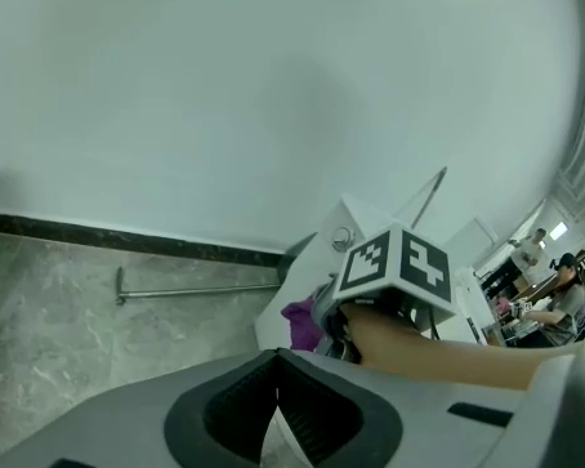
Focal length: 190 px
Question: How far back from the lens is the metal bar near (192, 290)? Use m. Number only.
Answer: 0.603

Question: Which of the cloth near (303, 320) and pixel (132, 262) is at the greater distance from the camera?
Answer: pixel (132, 262)

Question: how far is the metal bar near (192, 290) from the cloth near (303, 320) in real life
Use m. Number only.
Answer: 0.462

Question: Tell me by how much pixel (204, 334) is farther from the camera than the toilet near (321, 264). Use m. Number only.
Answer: 0.114

